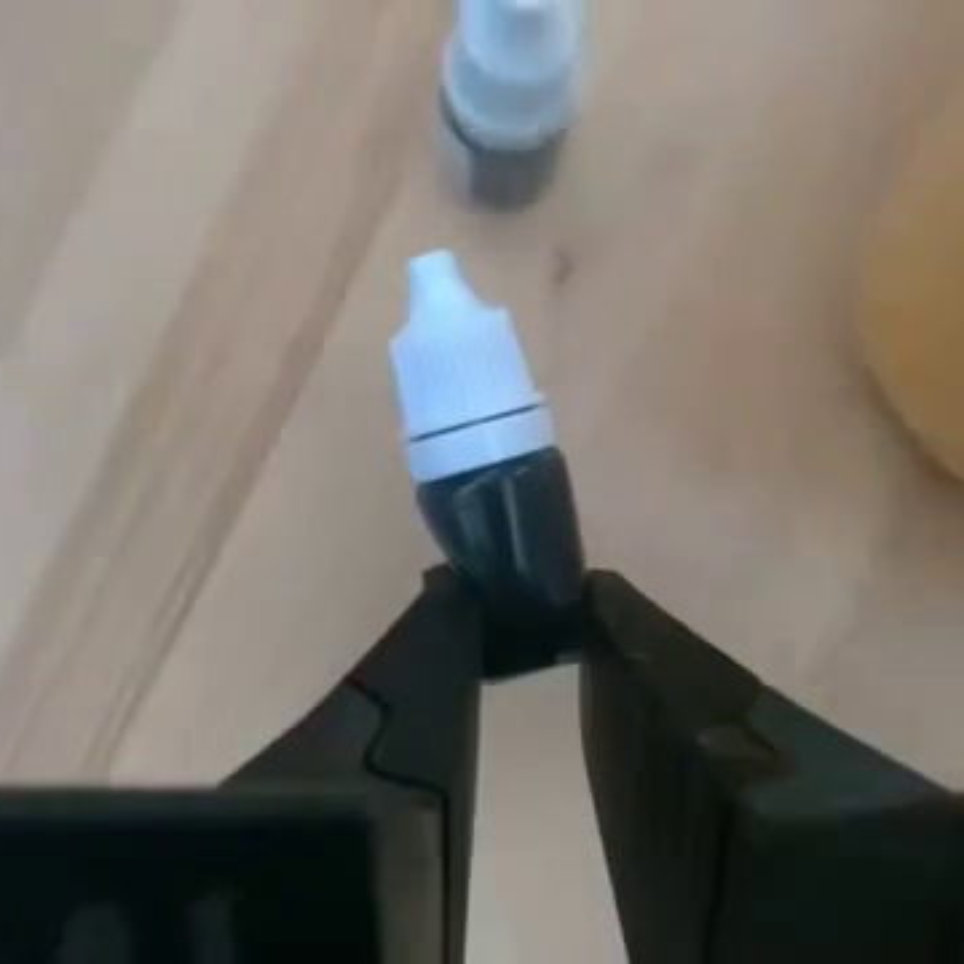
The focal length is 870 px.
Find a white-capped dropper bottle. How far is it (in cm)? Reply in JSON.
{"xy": [515, 44], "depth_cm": 10.0}
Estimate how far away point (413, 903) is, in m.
0.050
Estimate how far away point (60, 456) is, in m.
0.142
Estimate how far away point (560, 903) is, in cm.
13.8
